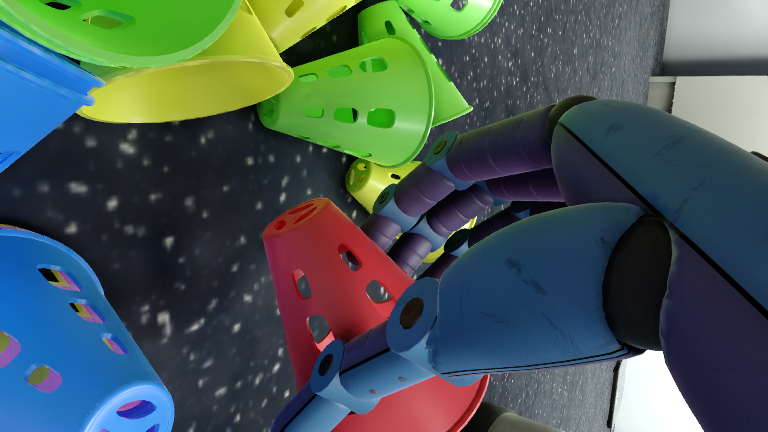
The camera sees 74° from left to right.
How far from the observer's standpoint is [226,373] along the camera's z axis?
27.0cm

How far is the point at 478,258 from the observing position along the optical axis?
10.2 cm

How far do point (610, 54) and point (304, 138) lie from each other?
1013mm

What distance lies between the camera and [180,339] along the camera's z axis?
0.24m

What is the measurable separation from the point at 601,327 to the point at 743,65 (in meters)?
2.34

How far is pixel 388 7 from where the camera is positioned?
31.0cm

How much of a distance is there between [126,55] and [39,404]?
0.08 m

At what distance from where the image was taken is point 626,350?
0.09m

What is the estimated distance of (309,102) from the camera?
250 mm

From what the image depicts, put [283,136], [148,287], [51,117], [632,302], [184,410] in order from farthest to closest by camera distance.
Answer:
[283,136]
[184,410]
[148,287]
[51,117]
[632,302]

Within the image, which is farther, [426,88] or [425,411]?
[426,88]

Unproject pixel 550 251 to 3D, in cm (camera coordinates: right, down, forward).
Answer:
(2.9, 0.6, 8.8)

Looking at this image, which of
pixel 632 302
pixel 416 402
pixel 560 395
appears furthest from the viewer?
pixel 560 395

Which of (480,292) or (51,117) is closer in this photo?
(480,292)

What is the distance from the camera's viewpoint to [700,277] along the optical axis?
7.0cm

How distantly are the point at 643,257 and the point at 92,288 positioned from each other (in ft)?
0.52

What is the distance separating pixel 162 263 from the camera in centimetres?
22.9

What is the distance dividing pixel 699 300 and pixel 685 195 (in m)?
0.02

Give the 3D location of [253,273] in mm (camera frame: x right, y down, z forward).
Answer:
(-71, 31, 277)

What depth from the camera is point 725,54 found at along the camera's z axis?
194.4 cm

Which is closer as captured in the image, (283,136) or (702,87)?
(283,136)

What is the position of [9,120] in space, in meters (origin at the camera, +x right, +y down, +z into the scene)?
(-0.088, -0.023, 0.120)

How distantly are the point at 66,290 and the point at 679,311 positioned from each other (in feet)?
0.51
